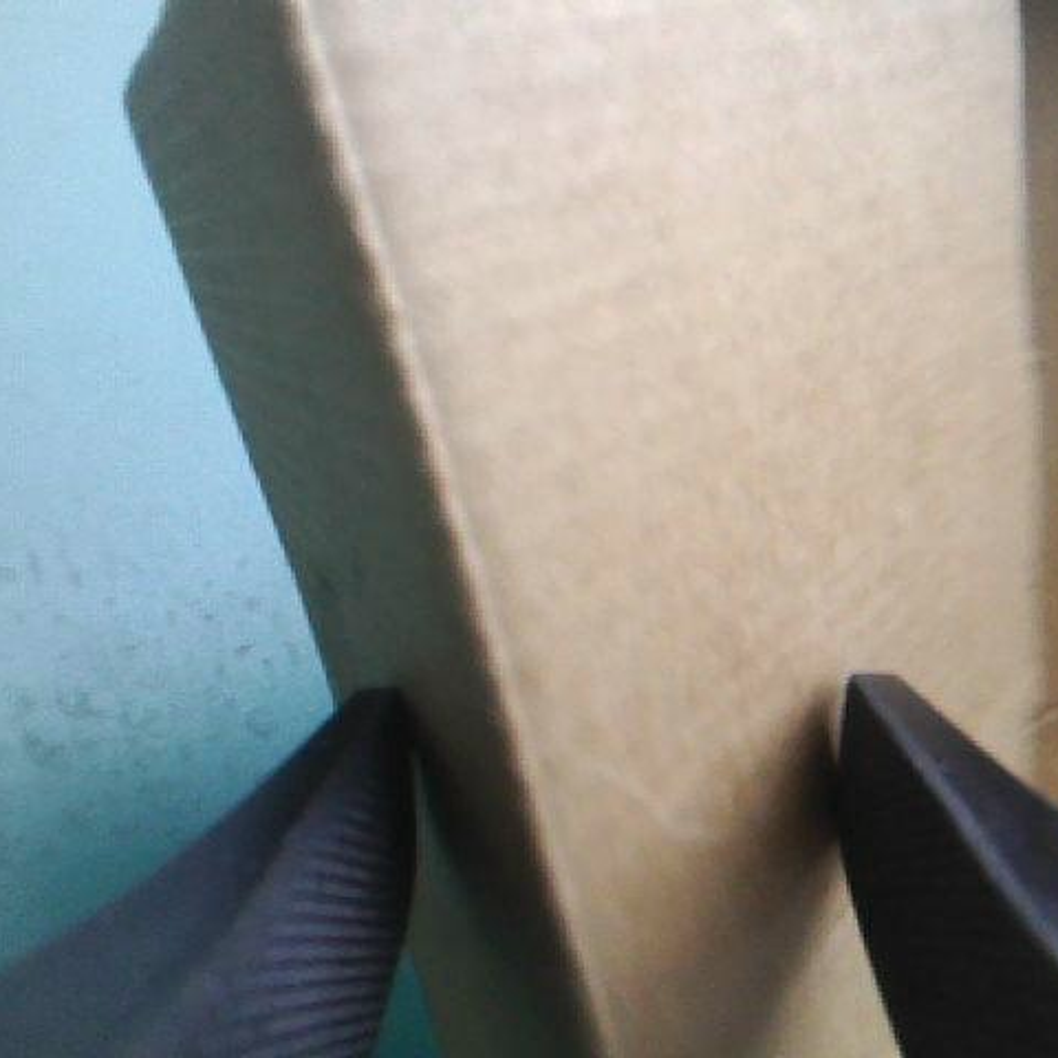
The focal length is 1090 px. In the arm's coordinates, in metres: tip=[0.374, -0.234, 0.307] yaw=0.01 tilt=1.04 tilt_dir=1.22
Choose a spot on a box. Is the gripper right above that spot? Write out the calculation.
Box: pixel (715, 441)
Going straight down, the gripper lands at: (631, 760)
Error right in the picture ≈ -0.010 m (measured in the arm's xy plane; from this camera angle, the point appears right of the landing spot)
Error up in the picture ≈ 0.019 m
Picture right, in the arm's axes = (cos(yaw), sin(yaw)) = (cos(0.01), sin(0.01)) = (1.000, 0.010)
Picture up, in the arm's axes = (-sin(yaw), cos(yaw)) = (-0.010, 1.000)
Move = error right × picture right + error up × picture up = -0.010 × (1.000, 0.010) + 0.019 × (-0.010, 1.000) = (-0.010, 0.019) m
Goal = tip + move = (0.374, -0.234) + (-0.010, 0.019) = (0.364, -0.215) m
Distance to move = √((-0.010)² + 0.019²) = 0.021 m
Lined up (within 0.02 m)? 0.021 ≥ 0.02, so no
